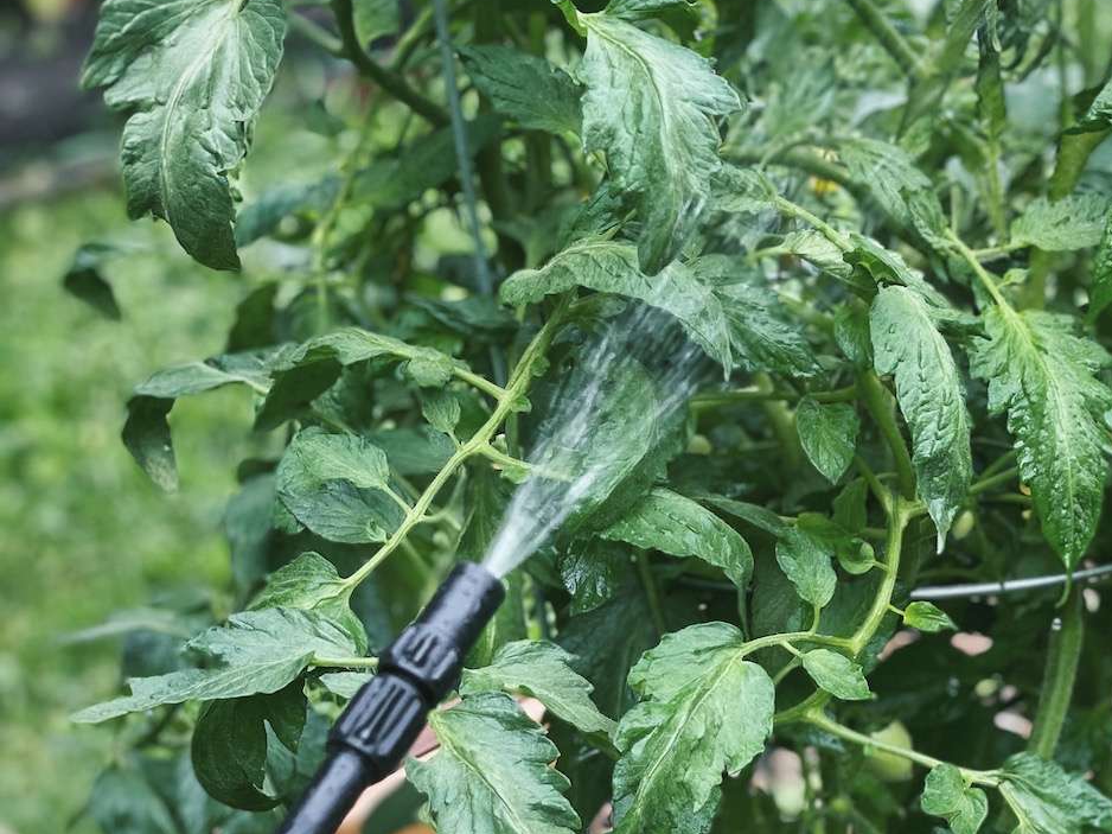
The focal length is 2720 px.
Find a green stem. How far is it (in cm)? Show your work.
Pixel: (1058, 680)
Opposite edges: (1042, 757), (1078, 590)
Span in the image = sqrt((1078 - 1042)^2 + (757 - 590)^2) = 171 px
Physical span: about 7.0 cm
Depth = focal length * physical span / span in the image = 2720 * 7.0 / 171 = 111.3 cm
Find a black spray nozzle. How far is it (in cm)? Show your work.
Pixel: (417, 670)
Opposite edges: (359, 756), (486, 571)
Span in the image = sqrt((486 - 359)^2 + (756 - 571)^2) = 224 px
Physical span: about 7.7 cm
Depth = focal length * physical span / span in the image = 2720 * 7.7 / 224 = 93.5 cm
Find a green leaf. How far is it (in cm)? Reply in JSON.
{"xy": [186, 91], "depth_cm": 96.4}
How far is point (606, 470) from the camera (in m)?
0.985
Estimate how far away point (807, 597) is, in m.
1.023
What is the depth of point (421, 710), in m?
0.937
